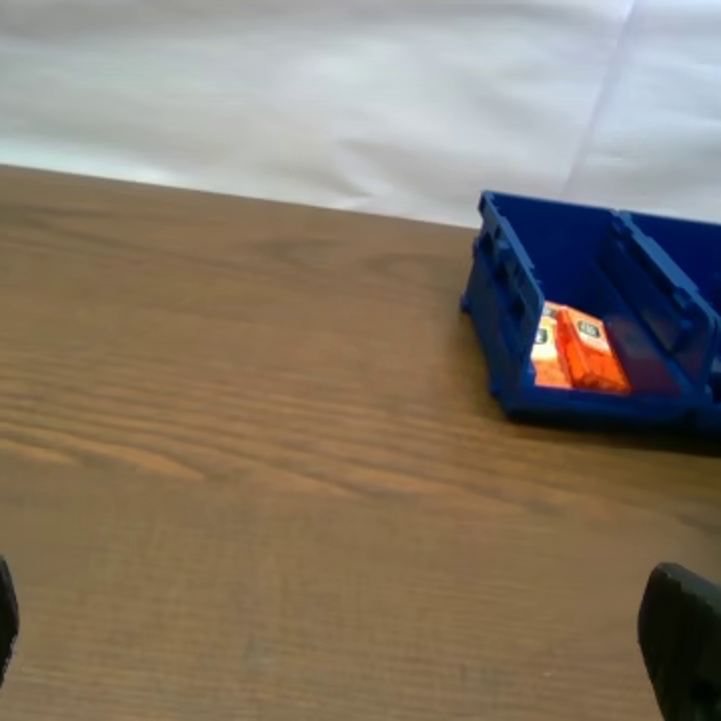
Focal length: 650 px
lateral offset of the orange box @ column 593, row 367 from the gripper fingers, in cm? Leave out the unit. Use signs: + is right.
15.0
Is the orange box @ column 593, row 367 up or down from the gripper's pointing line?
down
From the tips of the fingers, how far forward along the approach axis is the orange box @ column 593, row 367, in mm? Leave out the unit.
286
